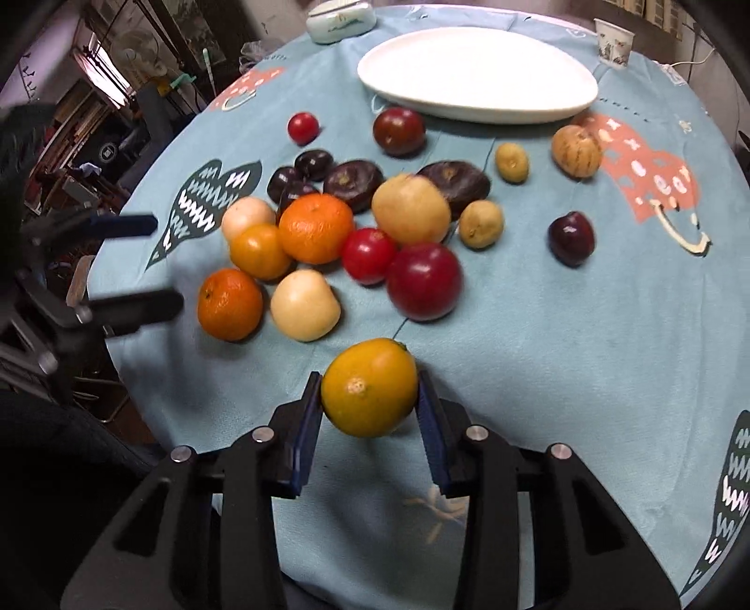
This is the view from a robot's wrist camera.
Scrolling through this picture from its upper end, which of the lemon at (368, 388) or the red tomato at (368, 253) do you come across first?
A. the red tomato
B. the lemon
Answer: A
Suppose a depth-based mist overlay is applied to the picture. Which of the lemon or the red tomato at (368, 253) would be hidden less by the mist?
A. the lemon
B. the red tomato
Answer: A
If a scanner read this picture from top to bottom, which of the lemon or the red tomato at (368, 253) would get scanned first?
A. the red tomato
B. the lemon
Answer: A
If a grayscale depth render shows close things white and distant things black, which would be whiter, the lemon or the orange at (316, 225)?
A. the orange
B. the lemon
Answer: B
